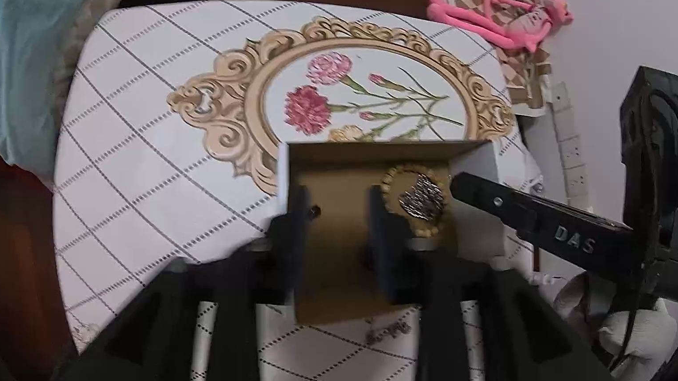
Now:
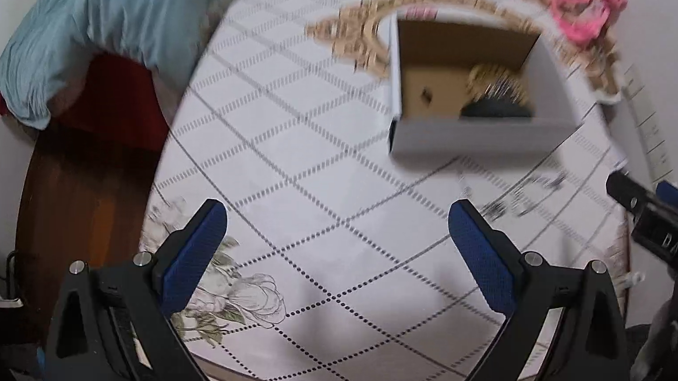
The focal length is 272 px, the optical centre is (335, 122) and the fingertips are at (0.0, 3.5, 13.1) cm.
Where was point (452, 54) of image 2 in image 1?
[363, 158]
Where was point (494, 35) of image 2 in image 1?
[421, 145]
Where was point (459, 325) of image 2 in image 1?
out of view
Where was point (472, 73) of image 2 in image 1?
[387, 178]
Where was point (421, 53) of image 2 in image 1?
[321, 159]
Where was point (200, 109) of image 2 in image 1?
[72, 218]
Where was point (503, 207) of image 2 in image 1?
[405, 326]
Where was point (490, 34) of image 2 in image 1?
[416, 145]
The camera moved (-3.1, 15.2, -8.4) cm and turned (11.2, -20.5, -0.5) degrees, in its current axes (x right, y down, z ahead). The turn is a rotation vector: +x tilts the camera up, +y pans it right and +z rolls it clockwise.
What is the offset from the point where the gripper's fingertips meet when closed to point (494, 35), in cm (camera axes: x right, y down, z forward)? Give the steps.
Same point in image 1: (421, 145)
Lens distortion: too large to triangulate
Depth ~ 24.7 cm
Right of the camera ~ 17.1 cm
Down from the camera ~ -9.4 cm
From the fingertips = (right, down, depth) - fingertips = (17.1, -9.4, 24.7) - (0.0, 3.5, 13.1) = (17.1, -12.9, 11.6) cm
Would closing now pinch that exact spot? no
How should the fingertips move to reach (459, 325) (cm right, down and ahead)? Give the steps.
Same point in image 1: out of view, so can't triangulate
Depth ~ 16.4 cm
Right of the camera ~ 10.5 cm
Down from the camera ~ 17.3 cm
From the fingertips = (right, down, depth) - fingertips = (10.5, 17.3, 16.4) - (0.0, 3.5, 13.1) = (10.5, 13.8, 3.3) cm
Would closing now pinch that exact spot? no
